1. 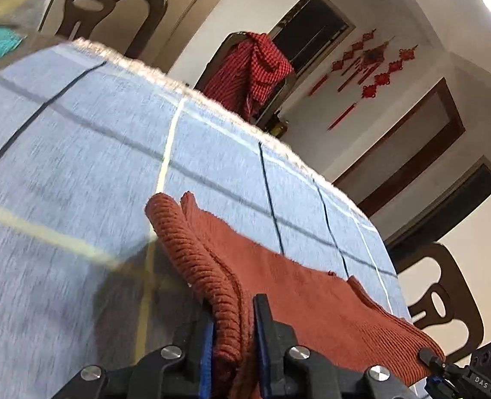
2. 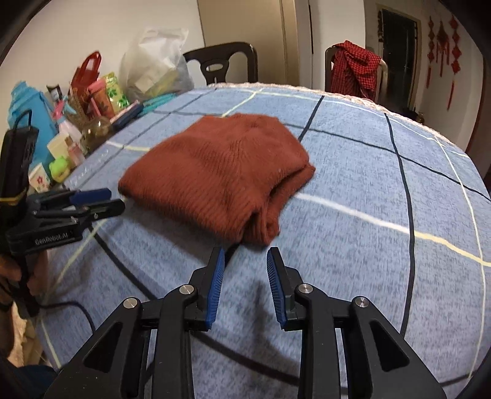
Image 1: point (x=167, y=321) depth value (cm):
17
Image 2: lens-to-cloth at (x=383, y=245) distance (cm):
13
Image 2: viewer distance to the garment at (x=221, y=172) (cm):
17
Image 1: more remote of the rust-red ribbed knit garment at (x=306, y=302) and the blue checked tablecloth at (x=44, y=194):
rust-red ribbed knit garment
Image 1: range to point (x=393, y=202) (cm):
287
